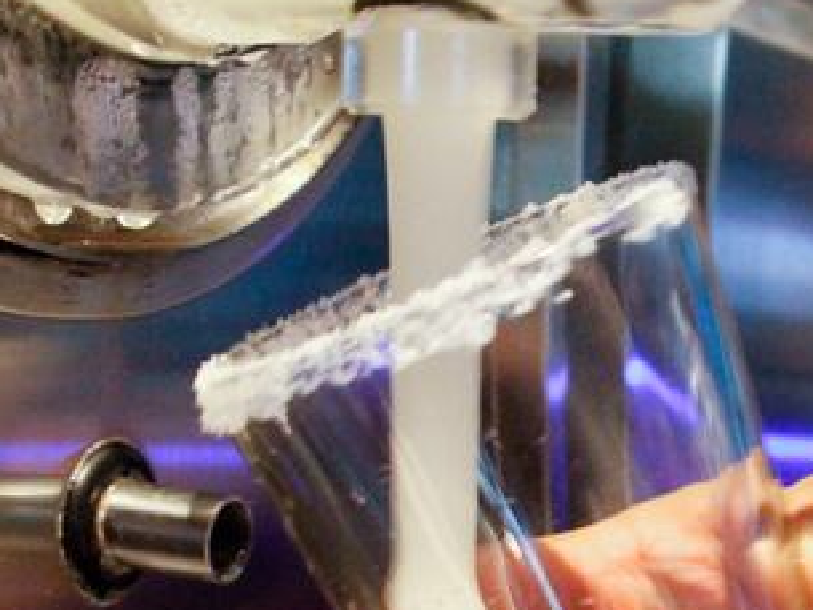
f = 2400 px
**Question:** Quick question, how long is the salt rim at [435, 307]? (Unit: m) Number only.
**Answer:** 0.085

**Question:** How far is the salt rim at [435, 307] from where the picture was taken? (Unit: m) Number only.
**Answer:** 0.366

